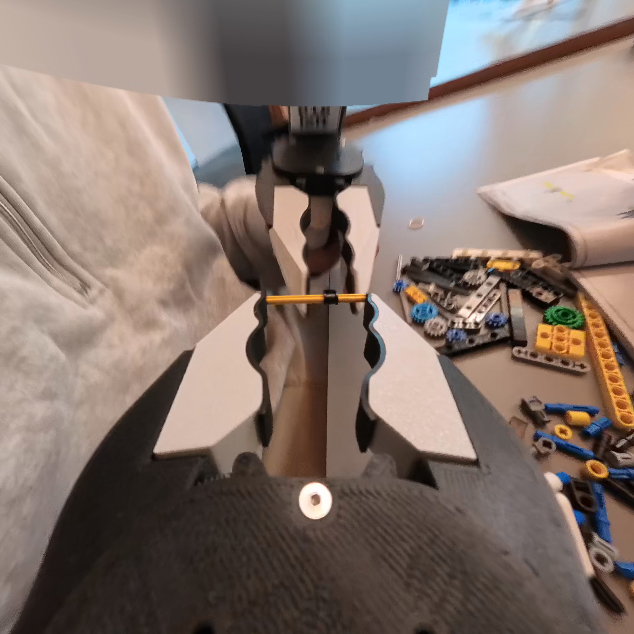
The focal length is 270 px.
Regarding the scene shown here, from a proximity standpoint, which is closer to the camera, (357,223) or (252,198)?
(357,223)

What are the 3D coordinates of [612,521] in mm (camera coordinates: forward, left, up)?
(125, -139, -96)

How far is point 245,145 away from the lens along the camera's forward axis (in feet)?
3.265

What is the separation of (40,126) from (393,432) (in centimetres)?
23.5

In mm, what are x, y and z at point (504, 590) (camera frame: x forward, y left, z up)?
(40, -28, -41)

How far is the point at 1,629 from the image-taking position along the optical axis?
0.094 meters

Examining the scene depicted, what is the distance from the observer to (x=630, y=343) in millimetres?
164

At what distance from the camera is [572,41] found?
535 millimetres

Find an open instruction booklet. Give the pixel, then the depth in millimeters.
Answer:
(566, 212), 233 millimeters

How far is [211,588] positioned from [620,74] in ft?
2.522

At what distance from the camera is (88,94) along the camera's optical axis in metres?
0.176

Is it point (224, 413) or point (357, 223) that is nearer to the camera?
point (224, 413)

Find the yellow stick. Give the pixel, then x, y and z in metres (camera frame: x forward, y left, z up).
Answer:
[315,299], at (0.147, 0.001, 0.010)

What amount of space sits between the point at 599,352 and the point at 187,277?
11.64 inches

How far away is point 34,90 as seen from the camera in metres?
0.149

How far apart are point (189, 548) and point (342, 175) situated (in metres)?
0.216

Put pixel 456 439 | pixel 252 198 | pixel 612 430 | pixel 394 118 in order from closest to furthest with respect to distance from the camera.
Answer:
1. pixel 456 439
2. pixel 612 430
3. pixel 252 198
4. pixel 394 118

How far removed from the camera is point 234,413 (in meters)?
0.071

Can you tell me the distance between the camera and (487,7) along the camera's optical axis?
110.5cm
